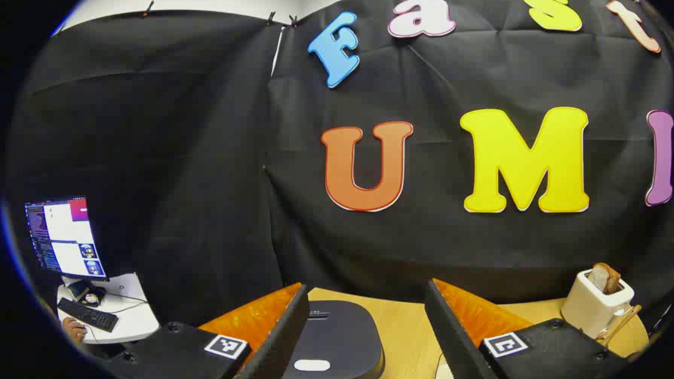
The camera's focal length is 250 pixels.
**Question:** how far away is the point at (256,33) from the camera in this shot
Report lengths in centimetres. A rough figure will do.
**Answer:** ~90 cm

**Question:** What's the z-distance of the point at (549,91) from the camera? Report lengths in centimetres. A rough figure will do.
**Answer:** ~36 cm

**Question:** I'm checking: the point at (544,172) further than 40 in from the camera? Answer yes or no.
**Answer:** no

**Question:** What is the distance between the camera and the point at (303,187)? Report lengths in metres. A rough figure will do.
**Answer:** ~0.86 m

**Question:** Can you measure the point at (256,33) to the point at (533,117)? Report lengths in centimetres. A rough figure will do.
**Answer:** ~121 cm

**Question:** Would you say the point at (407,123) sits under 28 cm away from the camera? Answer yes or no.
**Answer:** no

